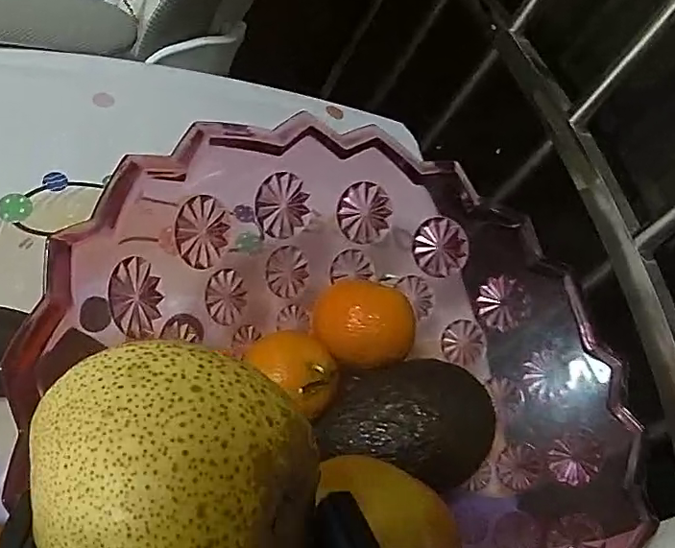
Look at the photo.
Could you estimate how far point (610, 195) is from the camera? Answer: About 402 millimetres
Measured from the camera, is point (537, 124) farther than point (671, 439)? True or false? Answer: True
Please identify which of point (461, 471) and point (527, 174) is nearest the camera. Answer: Point (461, 471)
